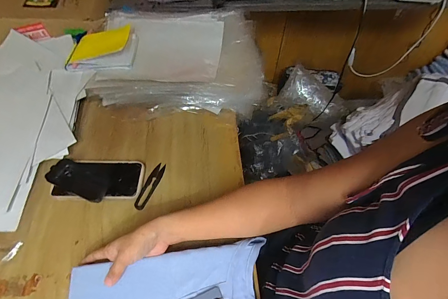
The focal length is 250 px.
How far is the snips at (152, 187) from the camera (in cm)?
46.9
